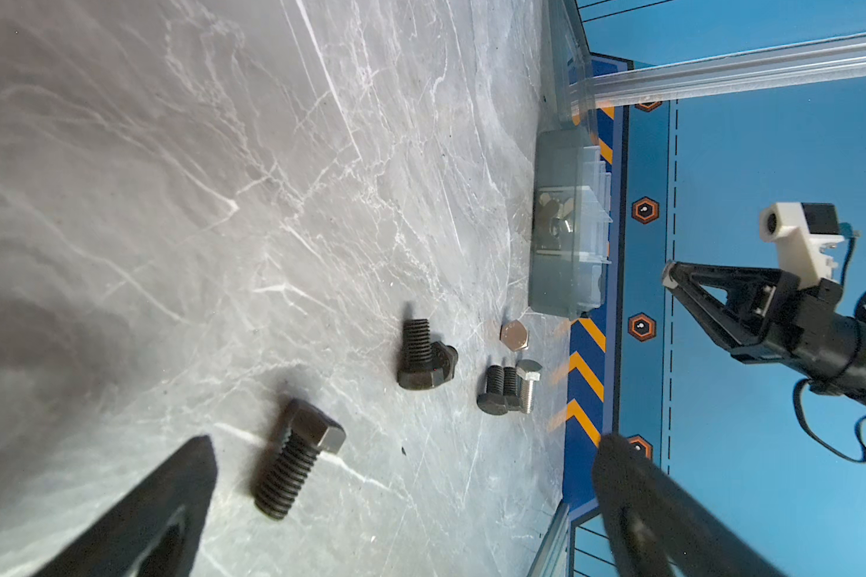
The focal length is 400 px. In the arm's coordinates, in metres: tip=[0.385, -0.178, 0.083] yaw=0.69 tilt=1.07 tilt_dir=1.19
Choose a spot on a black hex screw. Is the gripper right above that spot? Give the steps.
Black hex screw: pixel (493, 402)
Spot straight below the gripper: (223, 395)
Error right in the picture ≈ 0.219 m
Error up in the picture ≈ -0.081 m
Picture right, in the arm's axes = (cos(yaw), sin(yaw)) = (cos(0.69), sin(0.69)) = (0.771, 0.637)
Picture up, in the arm's axes = (-sin(yaw), cos(yaw)) = (-0.637, 0.771)
Move = error right · picture right + error up · picture up = 0.219 · (0.771, 0.637) + (-0.081) · (-0.637, 0.771) = (0.220, 0.077) m
Goal = tip + move = (0.385, -0.178) + (0.220, 0.077) = (0.605, -0.101) m
Distance to move = √(0.220² + 0.077²) = 0.233 m
Lined up (within 0.02 m)? 0.233 ≥ 0.02, so no
